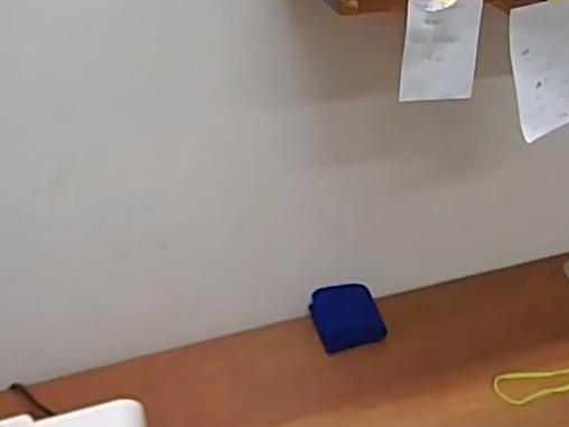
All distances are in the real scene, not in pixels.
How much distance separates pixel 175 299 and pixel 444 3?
0.73 metres

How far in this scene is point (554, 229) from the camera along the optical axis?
124.8cm

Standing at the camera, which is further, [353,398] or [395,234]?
[395,234]

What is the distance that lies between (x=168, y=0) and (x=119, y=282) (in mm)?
443

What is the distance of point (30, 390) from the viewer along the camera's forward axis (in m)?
1.15

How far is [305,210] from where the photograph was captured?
1.18 metres

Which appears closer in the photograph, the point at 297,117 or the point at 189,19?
the point at 189,19

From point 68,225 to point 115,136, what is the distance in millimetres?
145

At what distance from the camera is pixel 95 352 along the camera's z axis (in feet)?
3.85

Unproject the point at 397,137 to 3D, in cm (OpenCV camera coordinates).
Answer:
(19.5, -13.2, 113.9)

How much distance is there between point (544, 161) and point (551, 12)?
1.893 feet

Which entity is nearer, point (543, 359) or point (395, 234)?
point (543, 359)

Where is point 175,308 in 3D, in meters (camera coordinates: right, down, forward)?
(-0.175, 0.158, 1.180)

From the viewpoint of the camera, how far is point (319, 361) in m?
1.12

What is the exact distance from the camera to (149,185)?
1.08 m

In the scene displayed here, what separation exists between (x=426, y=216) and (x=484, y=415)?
0.36 m

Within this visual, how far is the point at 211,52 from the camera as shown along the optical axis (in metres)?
1.04

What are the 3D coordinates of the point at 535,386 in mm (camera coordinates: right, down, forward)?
(401, 278, 1024)

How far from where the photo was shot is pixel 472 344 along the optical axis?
110.1 centimetres

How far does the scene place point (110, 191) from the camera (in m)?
1.05

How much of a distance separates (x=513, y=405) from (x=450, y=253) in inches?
11.75
